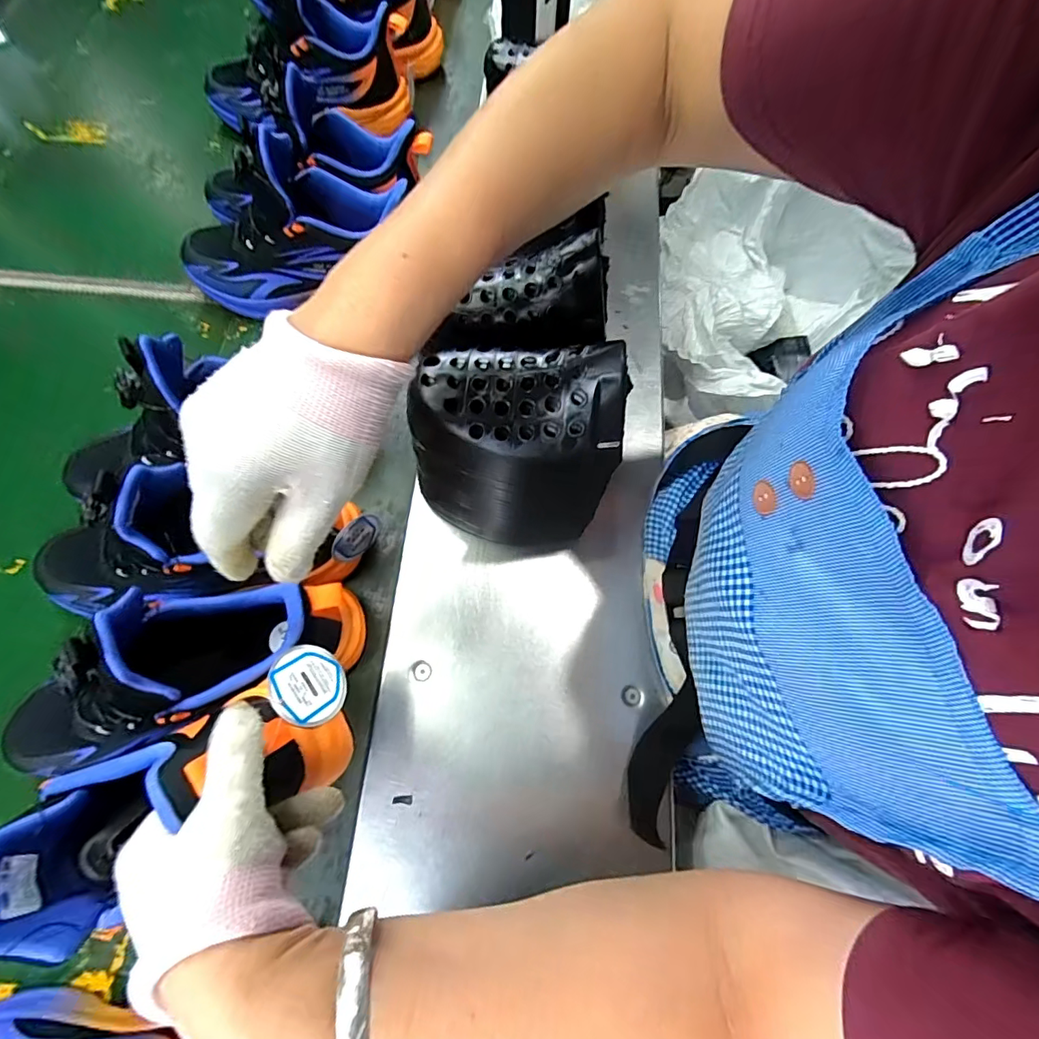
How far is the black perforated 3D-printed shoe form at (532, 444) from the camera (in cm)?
37.9
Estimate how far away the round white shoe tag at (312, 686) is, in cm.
29.9
